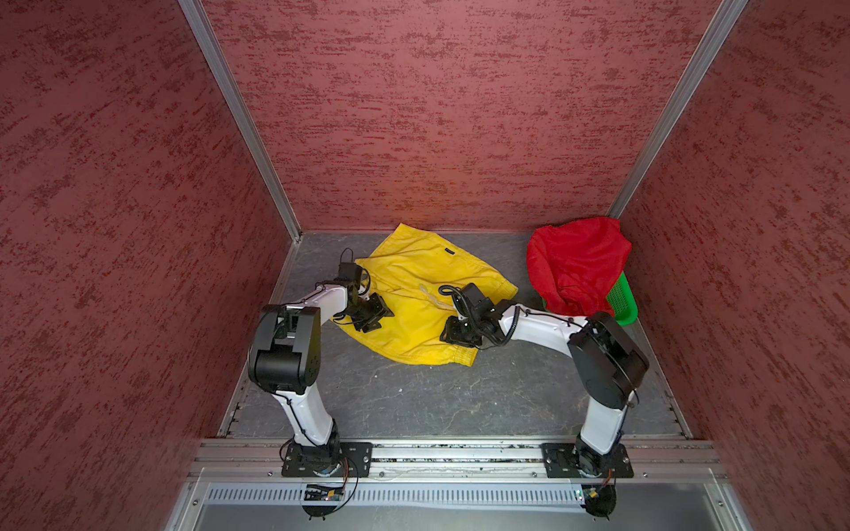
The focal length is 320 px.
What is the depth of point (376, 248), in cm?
118.5
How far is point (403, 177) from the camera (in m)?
1.072
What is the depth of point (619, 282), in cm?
99.9
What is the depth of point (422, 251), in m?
1.168
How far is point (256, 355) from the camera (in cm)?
50.2
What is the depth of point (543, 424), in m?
0.810
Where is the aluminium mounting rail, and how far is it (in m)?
(658, 460), 0.771 m
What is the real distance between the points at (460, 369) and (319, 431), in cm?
40.5
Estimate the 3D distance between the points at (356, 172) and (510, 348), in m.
0.745
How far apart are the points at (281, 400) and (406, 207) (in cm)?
79.2
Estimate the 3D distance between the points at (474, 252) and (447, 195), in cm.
22.4
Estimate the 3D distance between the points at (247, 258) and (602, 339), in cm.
95.5
